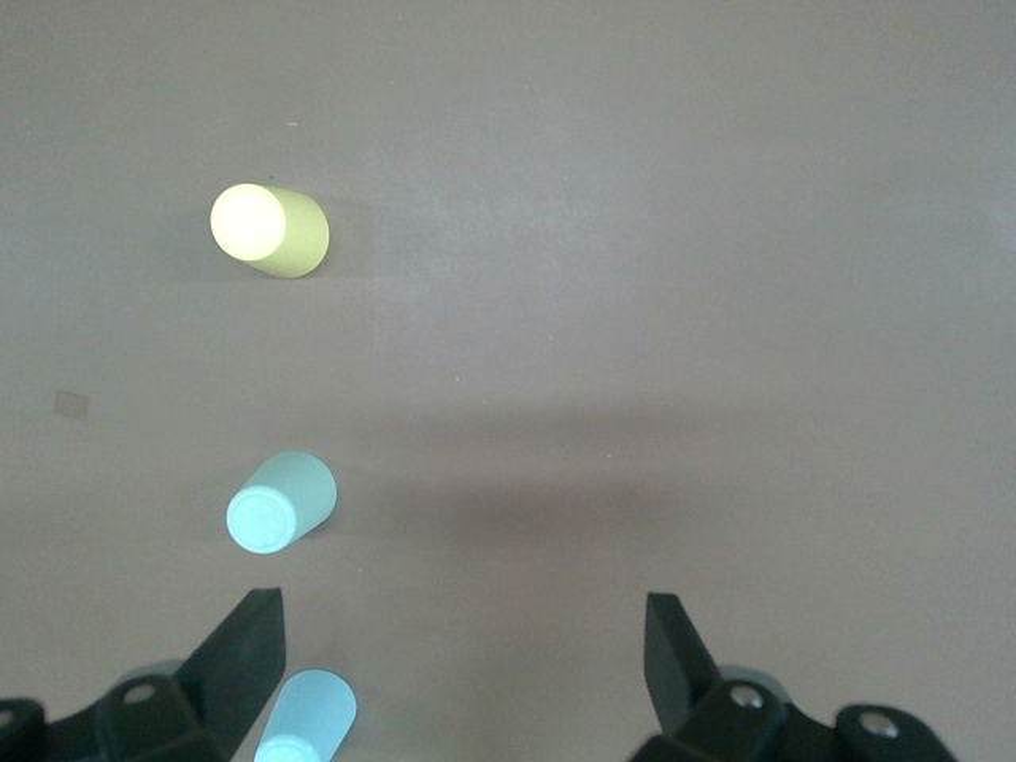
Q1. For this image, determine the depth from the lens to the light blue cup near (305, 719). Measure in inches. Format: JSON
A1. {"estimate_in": 21.0}

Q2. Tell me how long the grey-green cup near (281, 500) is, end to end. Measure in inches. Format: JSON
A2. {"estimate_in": 3.9}

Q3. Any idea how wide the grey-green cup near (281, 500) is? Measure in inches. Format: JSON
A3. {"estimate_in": 2.6}

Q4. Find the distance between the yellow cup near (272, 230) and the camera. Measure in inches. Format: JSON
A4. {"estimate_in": 17.9}

